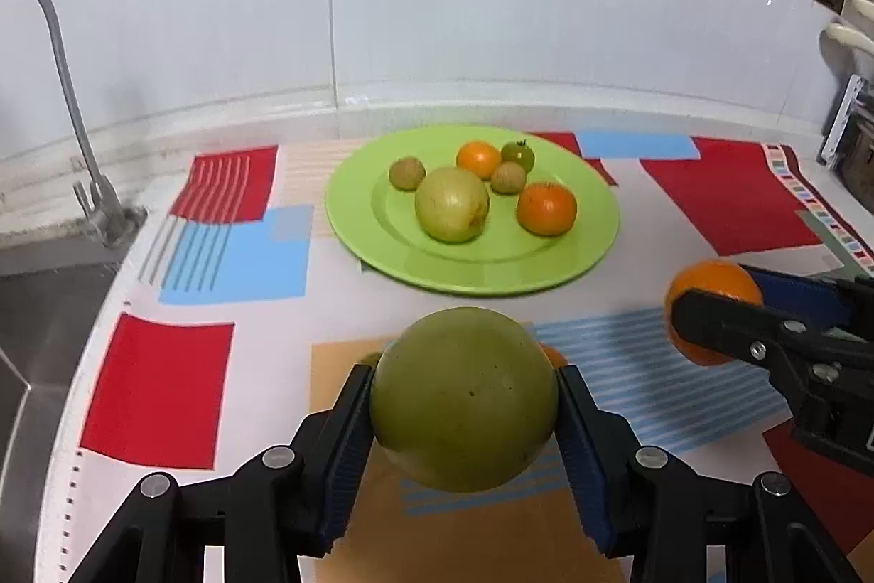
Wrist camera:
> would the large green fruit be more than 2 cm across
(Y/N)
Y
